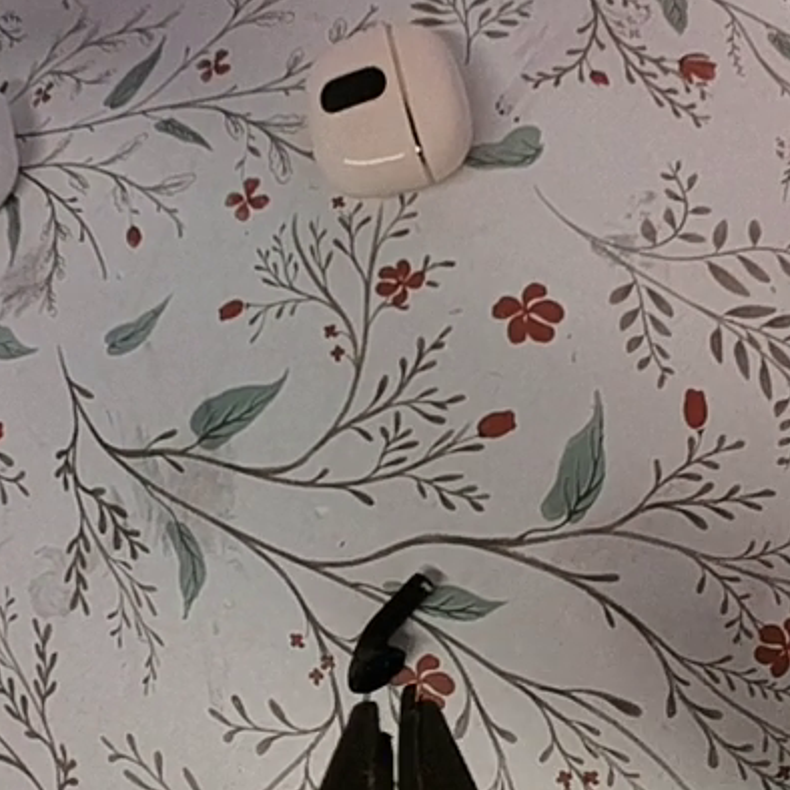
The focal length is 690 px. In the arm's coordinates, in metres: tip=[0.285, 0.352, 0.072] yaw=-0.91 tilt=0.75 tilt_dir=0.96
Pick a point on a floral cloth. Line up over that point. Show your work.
Floral cloth: at (670, 375)
Going straight down, the gripper lands at: (466, 662)
Offset right in the image: about 0.054 m
Offset up in the image: about 0.066 m
Image right, in the arm's axes = (cos(yaw), sin(yaw)) = (cos(-0.91), sin(-0.91)) = (0.614, -0.790)
Image up, in the arm's axes = (-sin(yaw), cos(yaw)) = (0.790, 0.614)
Move = offset right * image right + offset up * image up = 0.054 * (0.614, -0.790) + 0.066 * (0.790, 0.614) = (0.085, -0.002) m
Target = tip + move = (0.285, 0.352) + (0.085, -0.002) = (0.370, 0.350) m
Distance to move = sqrt(0.085^2 + (-0.002)^2) = 0.085 m
Lined up already (within 0.02 m)? 0.085 >= 0.02, so no
